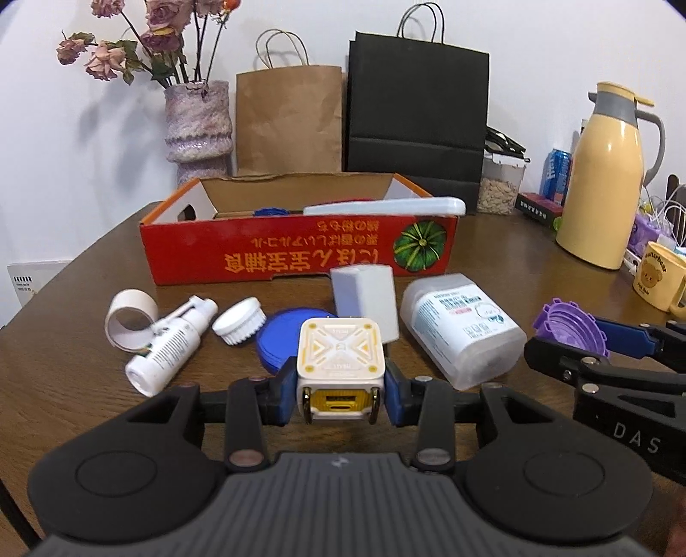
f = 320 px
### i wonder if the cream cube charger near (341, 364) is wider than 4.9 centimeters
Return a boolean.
False

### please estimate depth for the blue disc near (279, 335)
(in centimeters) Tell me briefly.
Maybe 22.7 centimeters.

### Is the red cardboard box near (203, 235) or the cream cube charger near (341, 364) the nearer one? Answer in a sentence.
The cream cube charger sits closer.

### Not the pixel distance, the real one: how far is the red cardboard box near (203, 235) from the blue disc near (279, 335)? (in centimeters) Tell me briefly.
13.3 centimeters or so.

